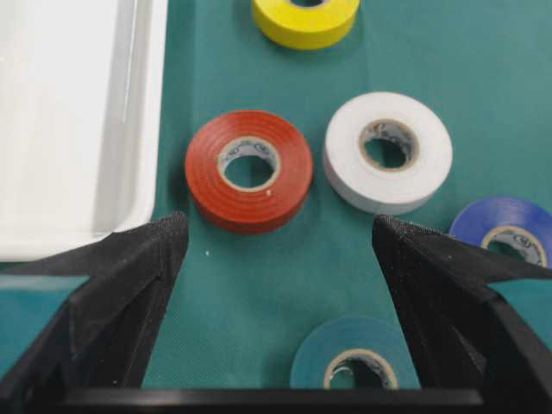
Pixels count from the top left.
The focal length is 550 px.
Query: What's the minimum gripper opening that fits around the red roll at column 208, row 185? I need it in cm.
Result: 7.4 cm
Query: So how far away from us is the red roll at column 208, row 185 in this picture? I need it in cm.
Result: 31.8 cm
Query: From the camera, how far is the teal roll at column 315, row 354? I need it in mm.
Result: 289 mm
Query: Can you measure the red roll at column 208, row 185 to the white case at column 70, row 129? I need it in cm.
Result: 9.9 cm
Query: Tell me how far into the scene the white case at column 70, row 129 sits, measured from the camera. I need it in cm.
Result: 34.4 cm
